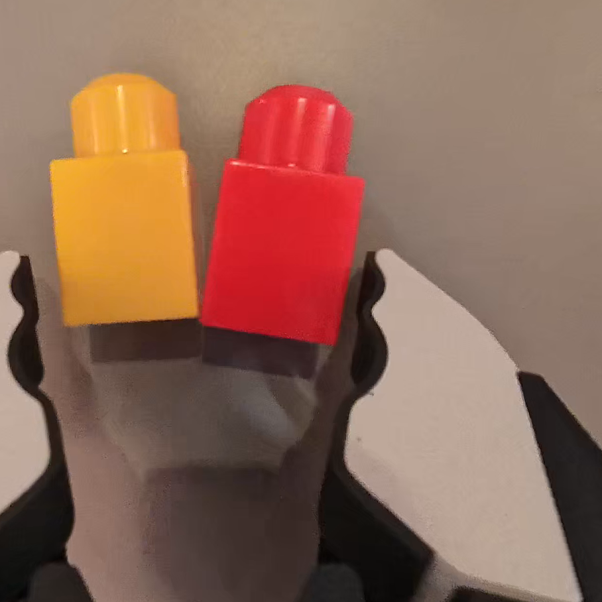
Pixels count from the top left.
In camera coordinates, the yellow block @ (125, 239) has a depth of 12 cm.
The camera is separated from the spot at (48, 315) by 14 cm.
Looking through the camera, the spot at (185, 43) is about 14 cm away.
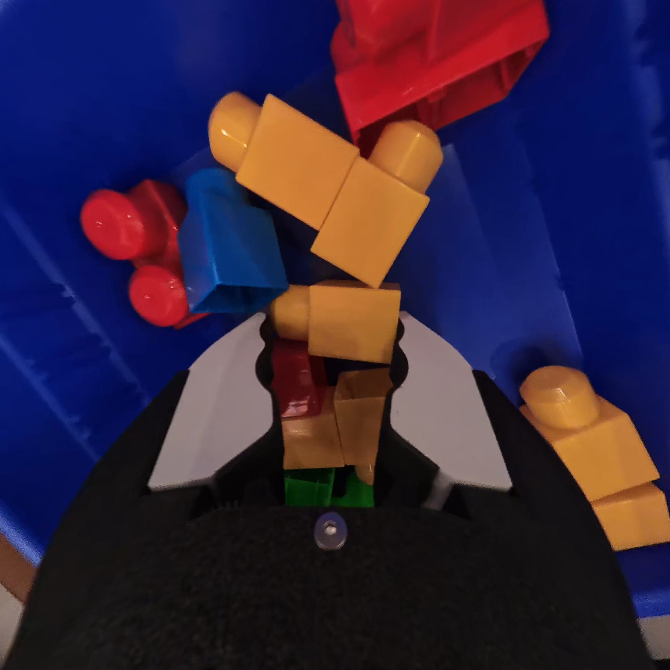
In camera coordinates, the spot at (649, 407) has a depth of 12 cm.
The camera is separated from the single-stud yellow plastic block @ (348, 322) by 12 cm.
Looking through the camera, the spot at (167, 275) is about 12 cm away.
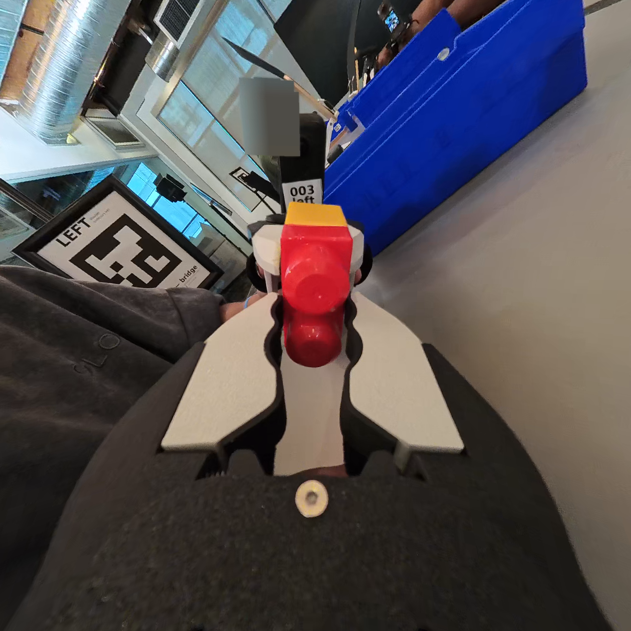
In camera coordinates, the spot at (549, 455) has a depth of 12 cm.
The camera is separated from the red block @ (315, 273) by 11 cm.
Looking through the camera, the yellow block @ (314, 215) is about 14 cm away.
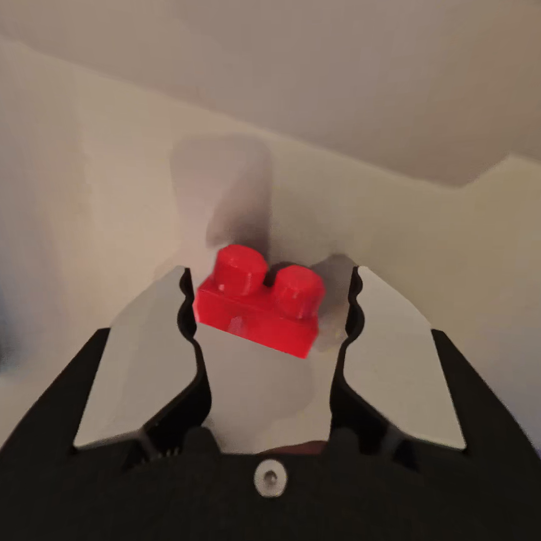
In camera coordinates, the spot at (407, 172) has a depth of 13 cm.
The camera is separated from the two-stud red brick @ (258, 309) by 13 cm.
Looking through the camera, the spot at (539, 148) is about 11 cm away.
